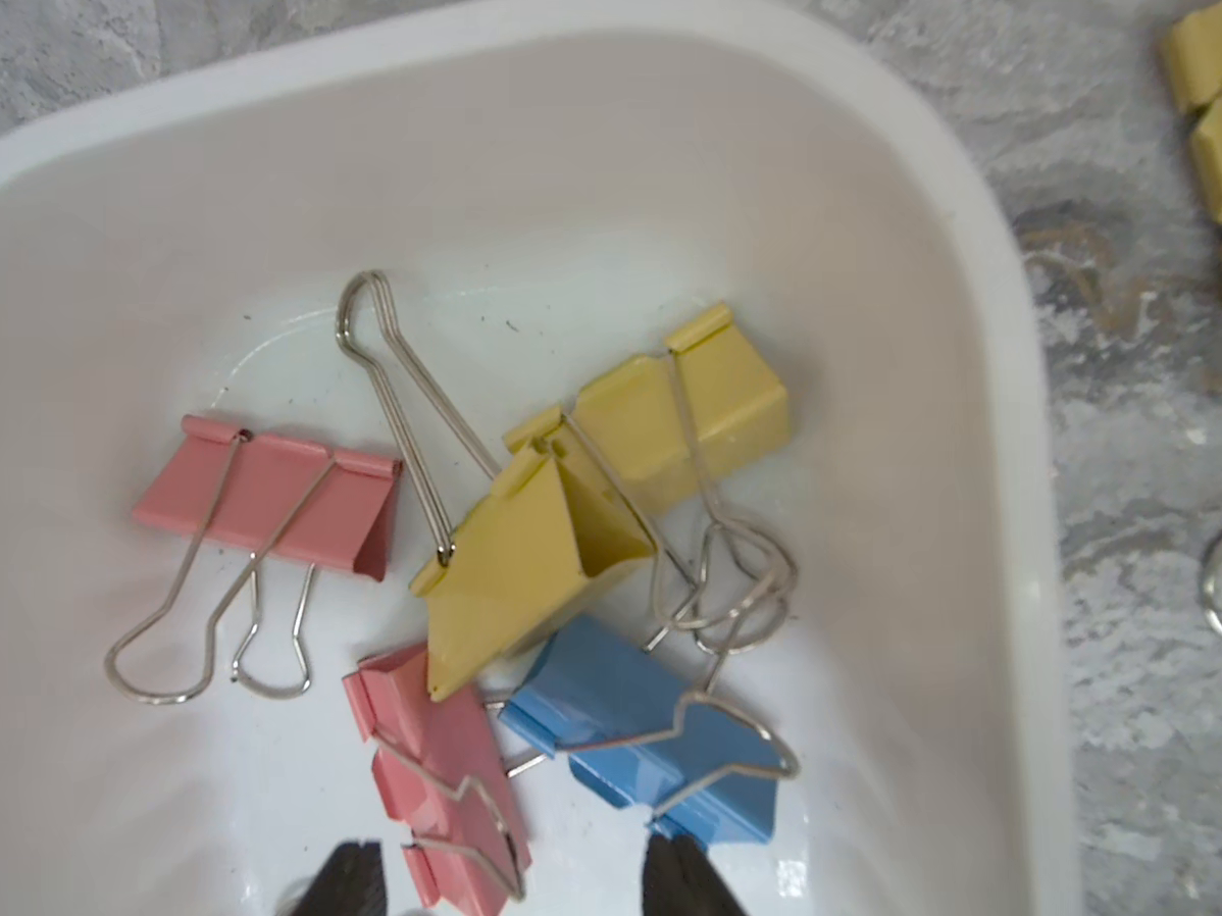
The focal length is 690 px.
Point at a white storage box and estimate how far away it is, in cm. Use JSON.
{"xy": [85, 864], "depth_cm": 14.9}
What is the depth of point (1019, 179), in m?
0.126
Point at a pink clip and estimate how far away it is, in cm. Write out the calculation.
Position in the image: (439, 758)
Endpoints: (384, 808), (502, 767)
Size in the image = √((502 − 384)² + (808 − 767)²) = 125 px
True size ≈ 2.6 cm
Depth = focal length × true size / size in the image = 690 × 2.6 / 125 = 14.4 cm
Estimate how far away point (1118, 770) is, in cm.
13.1
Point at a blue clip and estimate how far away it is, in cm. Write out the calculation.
Position in the image: (690, 758)
Endpoints: (532, 668), (773, 818)
Size in the image = √((773 − 532)² + (818 − 668)²) = 284 px
True size ≈ 5.6 cm
Depth = focal length × true size / size in the image = 690 × 5.6 / 284 = 13.6 cm
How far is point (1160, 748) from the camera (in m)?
0.130
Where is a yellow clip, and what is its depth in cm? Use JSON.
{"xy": [628, 414], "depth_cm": 13.1}
